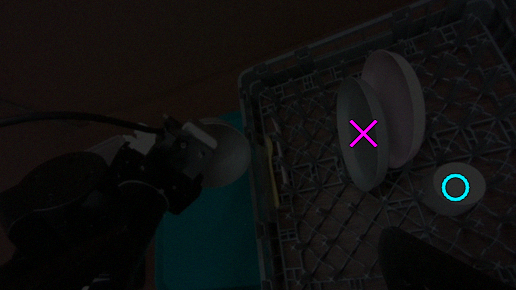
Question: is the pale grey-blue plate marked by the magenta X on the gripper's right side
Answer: Yes

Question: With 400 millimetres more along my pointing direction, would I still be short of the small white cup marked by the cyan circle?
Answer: No

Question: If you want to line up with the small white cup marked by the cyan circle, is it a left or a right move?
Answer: Right

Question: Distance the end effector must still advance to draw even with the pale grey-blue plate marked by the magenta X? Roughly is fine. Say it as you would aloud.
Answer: Three hundred thirty-three millimetres

